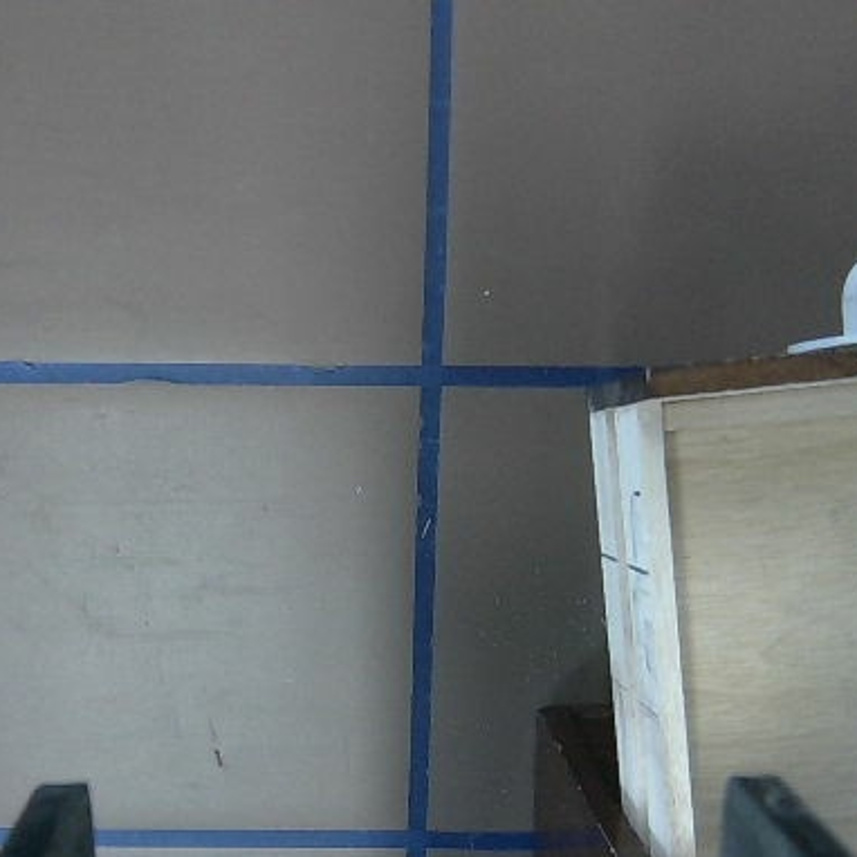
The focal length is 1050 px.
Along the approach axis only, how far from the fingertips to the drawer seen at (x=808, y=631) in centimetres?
23.4
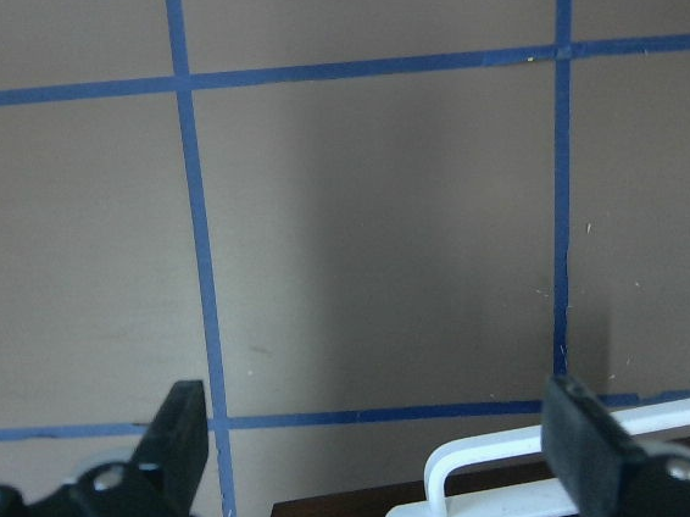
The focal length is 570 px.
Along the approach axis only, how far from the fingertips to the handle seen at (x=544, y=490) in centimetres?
9.2
